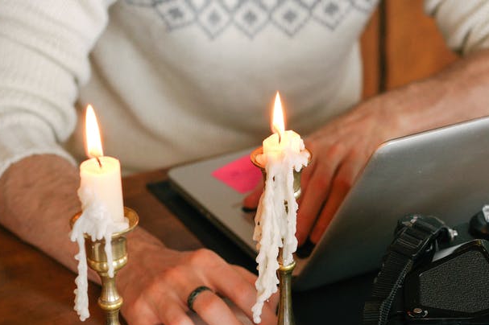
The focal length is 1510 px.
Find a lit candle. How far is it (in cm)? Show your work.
Location: (276, 207)
Opposite edges: (259, 322), (278, 92)
Apparent span = √((278 − 259)² + (322 − 92)²) = 231 px
Real span ≈ 13.0 cm
Depth = focal length × real span / apparent span = 1510 × 13.0 / 231 = 85.0 cm
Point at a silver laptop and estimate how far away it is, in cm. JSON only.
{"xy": [470, 171], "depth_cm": 105.6}
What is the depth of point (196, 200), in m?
1.203
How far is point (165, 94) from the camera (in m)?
1.491
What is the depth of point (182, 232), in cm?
118.5
